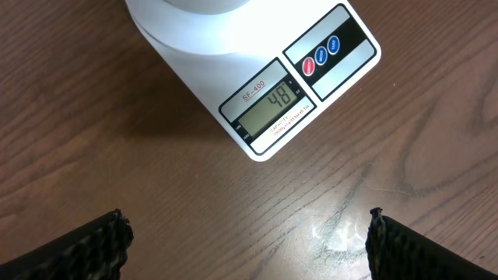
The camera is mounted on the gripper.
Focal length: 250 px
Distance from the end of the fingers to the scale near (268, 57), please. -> Approximately 15.8 cm.
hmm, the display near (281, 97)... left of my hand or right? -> Confirmed: right.
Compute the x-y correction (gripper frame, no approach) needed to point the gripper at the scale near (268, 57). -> Shift 1.5 cm right and 4.1 cm up.
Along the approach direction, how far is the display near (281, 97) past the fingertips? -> Estimated 14.0 cm.
